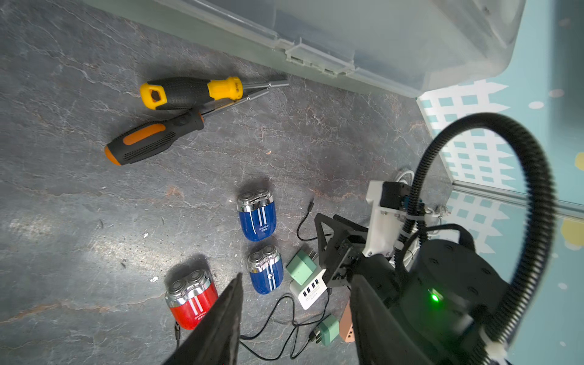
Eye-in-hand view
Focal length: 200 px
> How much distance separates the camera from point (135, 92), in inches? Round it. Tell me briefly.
From the lens, point (135, 92) is about 9 inches away.
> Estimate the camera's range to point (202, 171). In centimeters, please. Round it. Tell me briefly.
Along the camera's viewing axis, point (202, 171) is 27 centimeters out.
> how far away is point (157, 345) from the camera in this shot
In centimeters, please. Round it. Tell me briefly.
The depth of point (157, 345) is 28 centimeters.
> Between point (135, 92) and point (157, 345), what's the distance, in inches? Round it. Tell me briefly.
The estimated distance from point (157, 345) to point (135, 92) is 12 inches.
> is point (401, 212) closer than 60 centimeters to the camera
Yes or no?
yes
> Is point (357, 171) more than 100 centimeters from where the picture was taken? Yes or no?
no
